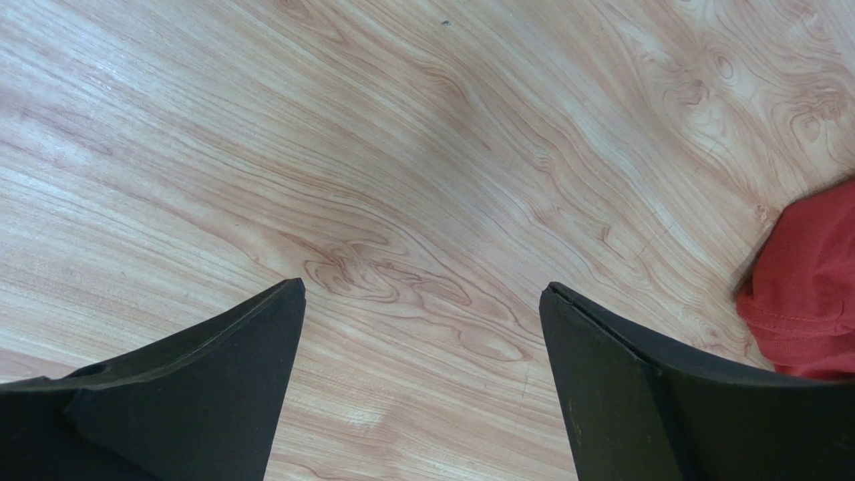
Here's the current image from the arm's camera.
- side-to-side offset of the cloth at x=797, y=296 from fingertips
Report lengths in centimetres.
= 20.3 to the right
- How far ahead of the fingertips is the cloth, measured along the gripper's pointing direction, in centimetres? Just the number.
= 4.1
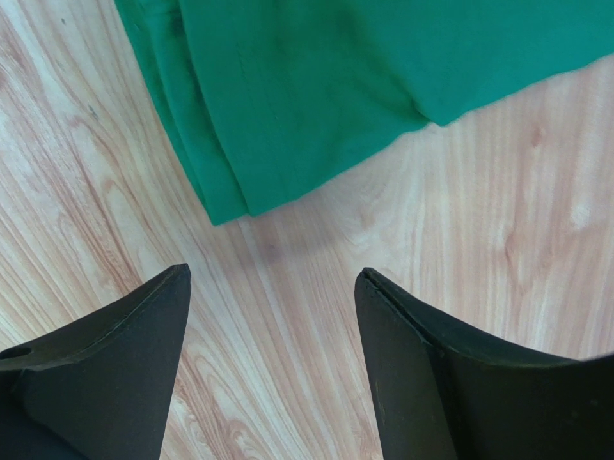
- side-to-side offset of the cloth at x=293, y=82 from fingertips
Report lengths in centimetres.
= 0.7 to the right
- How far ahead of the fingertips is the cloth, measured along the gripper's pointing direction, in centimetres? Just the number.
= 4.4
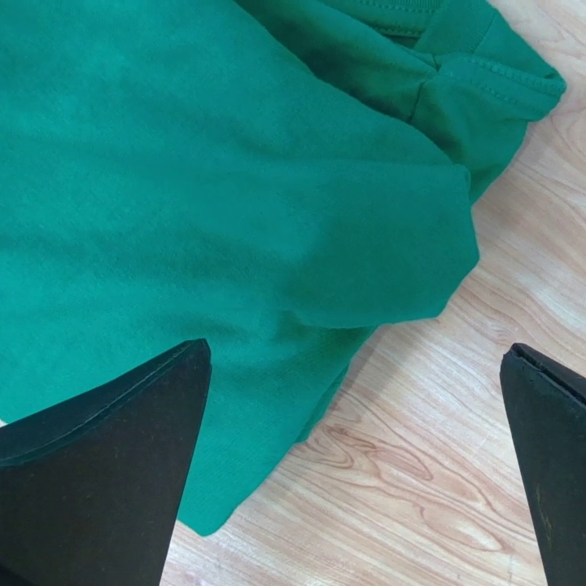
- side-to-side offset of the cloth at x=171, y=172 from fingertips
Report lengths in centimetres.
= 5.9 to the left
- How far ahead of the fingertips is the cloth at x=171, y=172, measured along the gripper's pointing direction, in centimetres? Just the number.
= 5.5
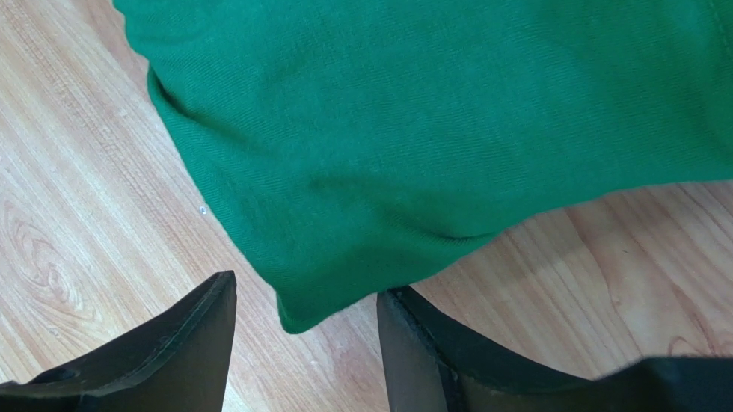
- side-to-side offset of the cloth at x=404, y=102 from fingertips
Report lengths in centimetres.
= 2.3 to the right
- How far ahead of the fingertips is the cloth, measured along the gripper's pointing direction, in centimetres? Just the number.
= 0.9
